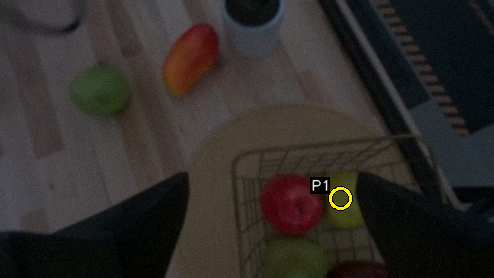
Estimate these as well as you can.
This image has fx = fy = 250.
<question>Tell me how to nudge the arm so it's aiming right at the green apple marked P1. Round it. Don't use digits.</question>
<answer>Ten centimetres right, then twelve centimetres down</answer>
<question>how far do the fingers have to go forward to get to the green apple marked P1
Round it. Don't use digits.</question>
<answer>Seventeen centimetres</answer>
